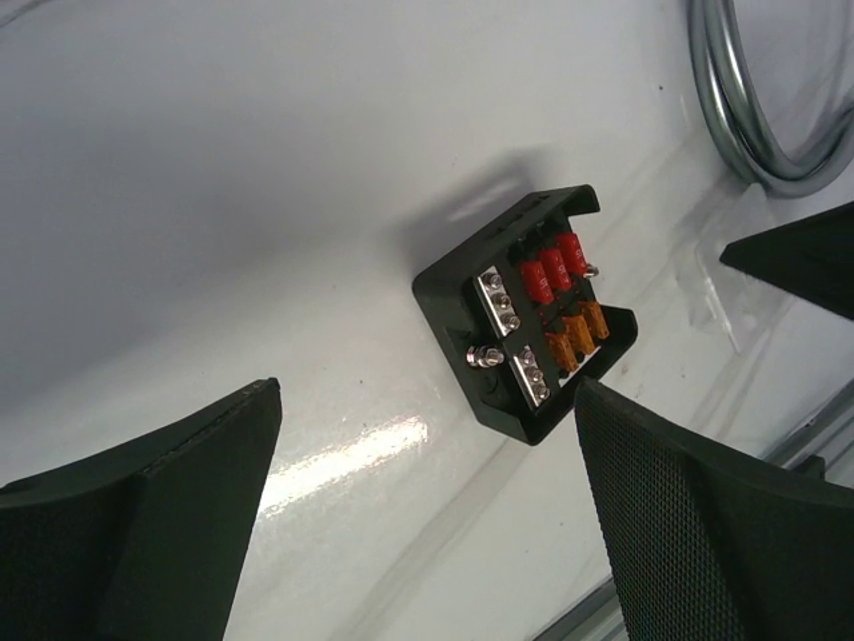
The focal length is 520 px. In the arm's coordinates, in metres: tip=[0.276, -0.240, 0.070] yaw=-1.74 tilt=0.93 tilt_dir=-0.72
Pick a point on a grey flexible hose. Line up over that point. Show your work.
Grey flexible hose: at (742, 134)
Going straight down, the gripper lands at: (316, 352)
Offset right in the picture ≈ 0.283 m
Offset up in the picture ≈ 0.114 m
Picture right, in the arm's axes = (cos(yaw), sin(yaw)) = (cos(-1.74), sin(-1.74)) = (-0.168, -0.986)
Picture up, in the arm's axes = (-sin(yaw), cos(yaw)) = (0.986, -0.168)
Move = offset right * picture right + offset up * picture up = 0.283 * (-0.168, -0.986) + 0.114 * (0.986, -0.168) = (0.065, -0.298) m
Goal = tip + move = (0.276, -0.240) + (0.065, -0.298) = (0.341, -0.538) m
Length of the move = sqrt(0.065^2 + (-0.298)^2) = 0.305 m
Lined up before moving (within 0.02 m)? 0.305 >= 0.02, so no
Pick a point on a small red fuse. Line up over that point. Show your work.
Small red fuse: at (531, 270)
Going straight down, the gripper lands at: (316, 352)
Offset right in the picture ≈ 0.083 m
Offset up in the picture ≈ 0.030 m
Picture right, in the arm's axes = (cos(yaw), sin(yaw)) = (cos(-1.74), sin(-1.74)) = (-0.168, -0.986)
Picture up, in the arm's axes = (-sin(yaw), cos(yaw)) = (0.986, -0.168)
Move = offset right * picture right + offset up * picture up = 0.083 * (-0.168, -0.986) + 0.030 * (0.986, -0.168) = (0.016, -0.087) m
Goal = tip + move = (0.276, -0.240) + (0.016, -0.087) = (0.292, -0.327) m
Length of the move = sqrt(0.016^2 + (-0.087)^2) = 0.088 m
Lined up before moving (within 0.02 m)? 0.088 >= 0.02, so no
